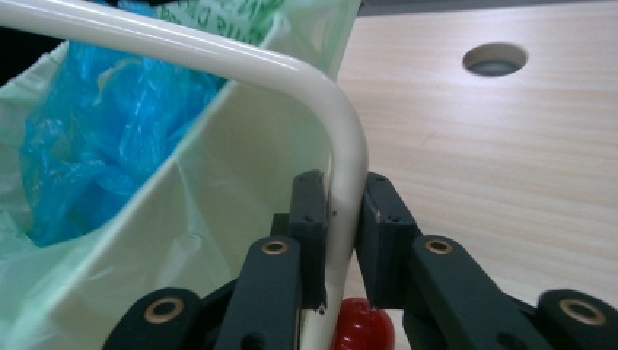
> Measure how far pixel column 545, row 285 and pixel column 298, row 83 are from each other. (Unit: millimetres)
174 millimetres
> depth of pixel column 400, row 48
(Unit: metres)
0.327 metres
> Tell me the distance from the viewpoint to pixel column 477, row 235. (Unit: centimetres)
19.1 centimetres
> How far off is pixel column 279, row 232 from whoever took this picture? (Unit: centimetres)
8.1 centimetres
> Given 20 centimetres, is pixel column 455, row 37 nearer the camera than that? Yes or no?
no
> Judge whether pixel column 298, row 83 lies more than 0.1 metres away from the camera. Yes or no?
no
